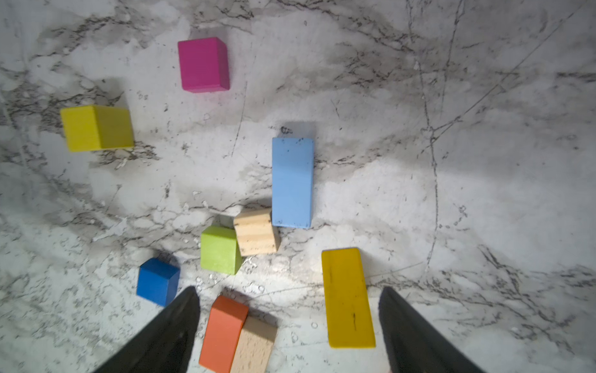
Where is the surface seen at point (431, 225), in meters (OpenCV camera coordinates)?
(0.095, 0.025, 0.159)

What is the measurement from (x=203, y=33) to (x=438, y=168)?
19.1cm

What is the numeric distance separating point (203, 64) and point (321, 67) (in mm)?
81

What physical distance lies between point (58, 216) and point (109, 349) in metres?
0.14

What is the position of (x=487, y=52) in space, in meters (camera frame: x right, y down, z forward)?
(0.116, -0.077, 0.133)

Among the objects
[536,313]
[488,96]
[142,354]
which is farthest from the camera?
[536,313]

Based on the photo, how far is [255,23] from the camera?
0.481 ft

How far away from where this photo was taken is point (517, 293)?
16.1cm

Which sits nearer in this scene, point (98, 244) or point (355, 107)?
point (355, 107)

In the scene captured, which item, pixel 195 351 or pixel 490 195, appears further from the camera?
pixel 195 351

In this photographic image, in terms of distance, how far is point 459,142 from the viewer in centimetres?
14.5

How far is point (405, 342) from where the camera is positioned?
7.8cm

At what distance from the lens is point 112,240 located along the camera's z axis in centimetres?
20.2

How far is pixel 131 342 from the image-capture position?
0.213ft

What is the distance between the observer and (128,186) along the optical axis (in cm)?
18.8

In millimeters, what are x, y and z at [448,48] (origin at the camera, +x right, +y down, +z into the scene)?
(94, -81, 135)

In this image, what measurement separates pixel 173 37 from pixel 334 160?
0.491 ft

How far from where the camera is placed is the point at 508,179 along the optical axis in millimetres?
146

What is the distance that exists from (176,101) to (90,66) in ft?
0.27

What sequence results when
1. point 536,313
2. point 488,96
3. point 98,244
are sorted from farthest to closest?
point 98,244 → point 536,313 → point 488,96

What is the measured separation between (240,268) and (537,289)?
218 mm

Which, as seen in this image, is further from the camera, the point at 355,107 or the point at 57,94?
the point at 57,94

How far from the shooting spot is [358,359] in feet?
0.62
